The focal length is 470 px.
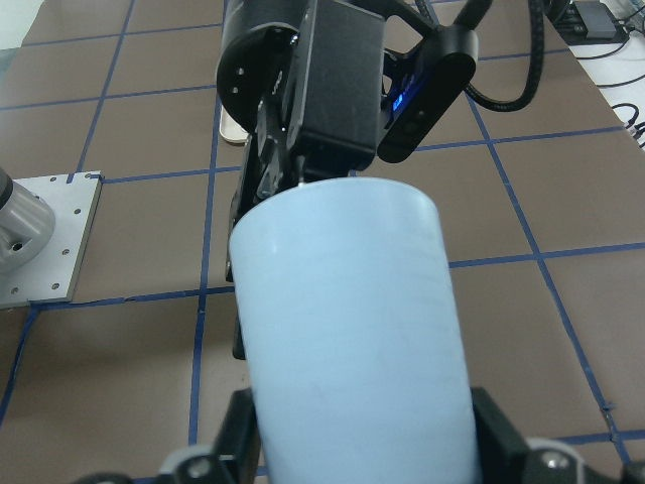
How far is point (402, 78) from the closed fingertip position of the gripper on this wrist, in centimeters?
18.3

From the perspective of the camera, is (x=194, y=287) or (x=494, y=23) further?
(x=494, y=23)

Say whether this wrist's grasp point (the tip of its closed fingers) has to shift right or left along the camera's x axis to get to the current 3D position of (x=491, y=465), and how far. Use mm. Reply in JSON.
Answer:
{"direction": "right", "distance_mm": 33}

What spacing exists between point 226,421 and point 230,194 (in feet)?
2.185

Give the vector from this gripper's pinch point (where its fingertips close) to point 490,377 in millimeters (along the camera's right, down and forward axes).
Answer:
(188, 106, 406)

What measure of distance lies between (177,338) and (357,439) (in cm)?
54.7

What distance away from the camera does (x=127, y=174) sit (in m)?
0.814

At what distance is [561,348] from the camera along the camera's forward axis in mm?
582

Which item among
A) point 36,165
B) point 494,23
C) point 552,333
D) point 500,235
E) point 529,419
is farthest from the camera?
point 494,23

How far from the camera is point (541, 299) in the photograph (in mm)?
623

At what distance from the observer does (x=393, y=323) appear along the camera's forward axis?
5.04 inches

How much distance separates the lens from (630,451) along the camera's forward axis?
508 millimetres

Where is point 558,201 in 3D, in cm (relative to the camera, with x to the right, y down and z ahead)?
(36.0, -6.3, 72.0)

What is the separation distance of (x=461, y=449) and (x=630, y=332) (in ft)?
1.904

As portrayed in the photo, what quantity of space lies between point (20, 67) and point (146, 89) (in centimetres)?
33.6

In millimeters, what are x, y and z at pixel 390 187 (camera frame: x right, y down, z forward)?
(20, -16, 140)

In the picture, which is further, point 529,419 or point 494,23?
point 494,23

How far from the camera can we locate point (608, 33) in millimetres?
1091

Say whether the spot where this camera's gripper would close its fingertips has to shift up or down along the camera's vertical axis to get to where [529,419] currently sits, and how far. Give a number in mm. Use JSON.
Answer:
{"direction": "down", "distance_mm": 145}

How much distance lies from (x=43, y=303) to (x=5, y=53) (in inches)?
30.61

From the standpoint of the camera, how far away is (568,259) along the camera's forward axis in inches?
25.84

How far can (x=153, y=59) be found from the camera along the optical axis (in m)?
1.021

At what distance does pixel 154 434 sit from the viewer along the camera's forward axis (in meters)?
0.552

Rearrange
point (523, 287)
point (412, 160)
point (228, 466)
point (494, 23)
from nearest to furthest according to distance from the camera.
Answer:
point (228, 466), point (523, 287), point (412, 160), point (494, 23)

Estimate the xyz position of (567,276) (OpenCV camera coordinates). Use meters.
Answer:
(0.333, 0.047, 0.641)

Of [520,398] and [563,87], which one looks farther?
[563,87]

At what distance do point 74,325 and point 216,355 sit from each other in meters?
0.212
